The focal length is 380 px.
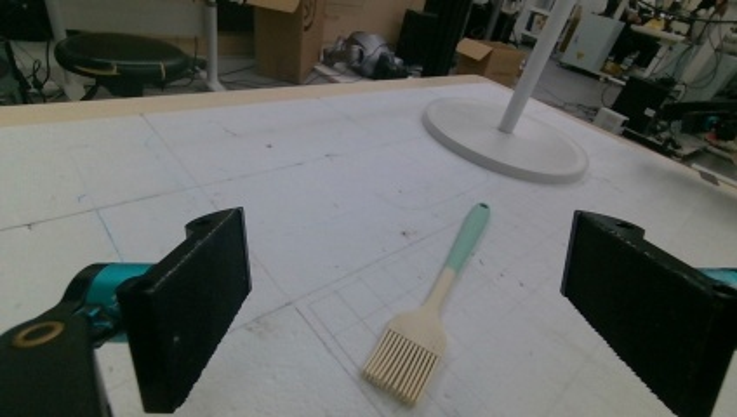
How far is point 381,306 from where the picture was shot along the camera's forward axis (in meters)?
0.220

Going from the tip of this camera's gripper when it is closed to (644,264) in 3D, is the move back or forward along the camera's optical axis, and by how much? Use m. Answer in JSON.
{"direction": "back", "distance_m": 0.041}

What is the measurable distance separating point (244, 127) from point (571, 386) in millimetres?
332

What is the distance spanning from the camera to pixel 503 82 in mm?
2877

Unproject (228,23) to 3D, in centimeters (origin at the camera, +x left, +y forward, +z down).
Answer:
(88.9, 237.7, -117.5)

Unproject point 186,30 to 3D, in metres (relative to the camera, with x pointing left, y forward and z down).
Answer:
(0.847, 1.744, -0.831)

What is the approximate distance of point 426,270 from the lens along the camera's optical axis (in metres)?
0.254

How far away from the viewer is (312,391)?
0.562 feet

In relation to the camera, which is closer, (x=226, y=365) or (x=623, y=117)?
(x=226, y=365)

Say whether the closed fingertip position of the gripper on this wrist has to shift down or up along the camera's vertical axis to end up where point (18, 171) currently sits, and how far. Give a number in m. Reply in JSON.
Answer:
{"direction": "up", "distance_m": 0.032}

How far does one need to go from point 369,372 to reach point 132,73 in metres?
1.071

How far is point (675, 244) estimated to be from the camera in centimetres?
35.4

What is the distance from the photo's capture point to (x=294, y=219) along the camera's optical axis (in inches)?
10.56

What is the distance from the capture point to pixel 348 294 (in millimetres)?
223

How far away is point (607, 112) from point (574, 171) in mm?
2992

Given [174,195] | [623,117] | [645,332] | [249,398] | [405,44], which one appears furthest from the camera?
[405,44]

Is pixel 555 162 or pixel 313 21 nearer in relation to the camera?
pixel 555 162

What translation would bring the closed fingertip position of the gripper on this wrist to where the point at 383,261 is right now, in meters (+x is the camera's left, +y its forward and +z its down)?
(0.000, 0.139, 0.028)

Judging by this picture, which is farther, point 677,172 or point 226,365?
point 677,172

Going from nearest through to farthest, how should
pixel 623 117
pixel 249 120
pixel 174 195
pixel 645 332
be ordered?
pixel 645 332, pixel 174 195, pixel 249 120, pixel 623 117

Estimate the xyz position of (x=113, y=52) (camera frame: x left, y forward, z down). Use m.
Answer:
(0.664, 0.975, -0.406)

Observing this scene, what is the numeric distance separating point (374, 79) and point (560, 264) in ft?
8.020

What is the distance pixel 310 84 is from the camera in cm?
233.8

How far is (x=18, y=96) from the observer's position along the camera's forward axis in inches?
48.43

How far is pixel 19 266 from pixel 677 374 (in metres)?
0.264

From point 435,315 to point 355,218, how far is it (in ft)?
0.318

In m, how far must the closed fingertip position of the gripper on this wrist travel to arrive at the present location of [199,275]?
0.059
